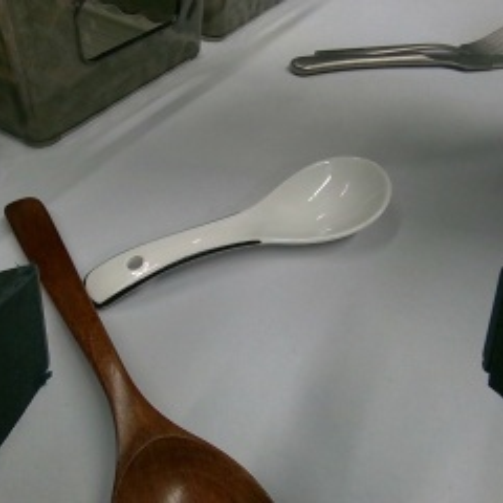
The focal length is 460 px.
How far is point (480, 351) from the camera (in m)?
0.170
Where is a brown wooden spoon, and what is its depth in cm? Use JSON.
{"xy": [172, 468], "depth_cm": 12.0}
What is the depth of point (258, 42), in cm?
33.6
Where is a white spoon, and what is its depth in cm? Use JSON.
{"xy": [330, 200], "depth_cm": 20.3}
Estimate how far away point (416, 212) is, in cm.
22.2
